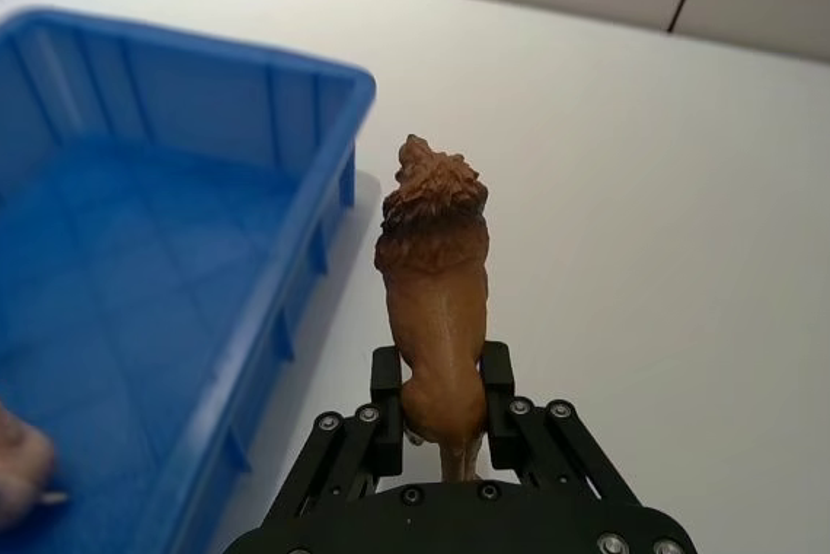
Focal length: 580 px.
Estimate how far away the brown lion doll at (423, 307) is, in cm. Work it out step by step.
Actual size ≈ 2.8 cm
Edges: (388, 307), (487, 307)
Size in pixels = 487 - 388 = 99 px
Depth = focal length · actual size / size in pixels = 580 · 2.8 / 99 = 16.4 cm
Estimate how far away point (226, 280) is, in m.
0.267
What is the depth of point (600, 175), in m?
0.349
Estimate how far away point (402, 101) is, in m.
0.378
